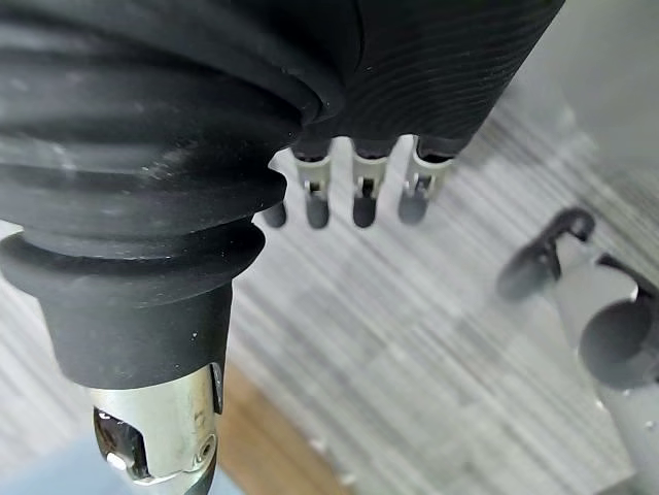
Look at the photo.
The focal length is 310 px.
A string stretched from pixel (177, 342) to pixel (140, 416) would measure 0.02 meters.
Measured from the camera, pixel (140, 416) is 0.07 meters away.
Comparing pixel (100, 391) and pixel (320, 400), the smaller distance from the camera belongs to pixel (100, 391).
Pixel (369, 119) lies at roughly 0.08 meters from the camera.
